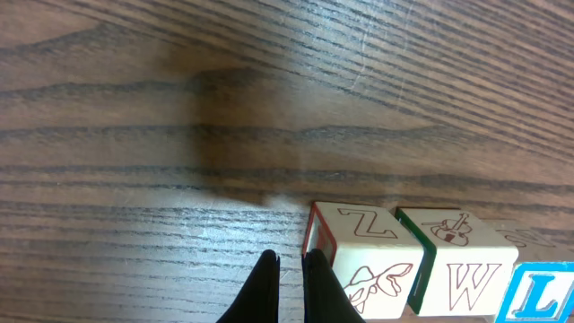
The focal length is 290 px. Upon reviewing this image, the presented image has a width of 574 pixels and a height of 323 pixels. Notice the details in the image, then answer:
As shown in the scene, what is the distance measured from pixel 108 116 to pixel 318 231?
3.29 inches

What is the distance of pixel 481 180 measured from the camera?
120mm

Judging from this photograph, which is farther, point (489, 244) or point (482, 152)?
point (482, 152)

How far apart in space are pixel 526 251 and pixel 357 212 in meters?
0.06

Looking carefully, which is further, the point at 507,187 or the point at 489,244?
the point at 507,187

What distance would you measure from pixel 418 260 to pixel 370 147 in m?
0.04

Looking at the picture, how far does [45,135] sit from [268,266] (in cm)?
8.7

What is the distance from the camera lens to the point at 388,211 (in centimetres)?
12.0

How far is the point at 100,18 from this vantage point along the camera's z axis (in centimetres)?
8.9

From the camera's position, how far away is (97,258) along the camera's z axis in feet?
0.37

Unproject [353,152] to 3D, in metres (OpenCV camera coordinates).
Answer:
(0.025, -0.003, 0.110)

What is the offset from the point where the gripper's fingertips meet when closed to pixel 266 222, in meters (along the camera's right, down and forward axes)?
(-0.007, -0.009, 0.021)

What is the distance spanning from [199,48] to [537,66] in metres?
0.12

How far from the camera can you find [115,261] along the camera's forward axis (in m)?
0.12

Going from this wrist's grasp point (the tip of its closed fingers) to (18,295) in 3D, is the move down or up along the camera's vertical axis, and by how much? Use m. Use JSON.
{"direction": "down", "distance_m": 0.020}

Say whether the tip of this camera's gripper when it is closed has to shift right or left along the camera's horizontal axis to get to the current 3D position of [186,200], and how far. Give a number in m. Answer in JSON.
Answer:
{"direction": "left", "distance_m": 0.037}

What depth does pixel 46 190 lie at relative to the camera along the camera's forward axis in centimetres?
10.3

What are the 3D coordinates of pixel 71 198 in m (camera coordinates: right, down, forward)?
(-0.079, 0.013, 0.105)

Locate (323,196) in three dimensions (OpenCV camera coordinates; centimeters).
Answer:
(1.4, 1.4, 11.5)

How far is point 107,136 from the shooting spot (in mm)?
100

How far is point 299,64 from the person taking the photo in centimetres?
9.9

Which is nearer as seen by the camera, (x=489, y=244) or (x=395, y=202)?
(x=489, y=244)

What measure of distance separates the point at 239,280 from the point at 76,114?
0.287ft

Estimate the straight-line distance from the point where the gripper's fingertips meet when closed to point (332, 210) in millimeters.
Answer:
27

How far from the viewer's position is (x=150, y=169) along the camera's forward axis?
4.12 inches
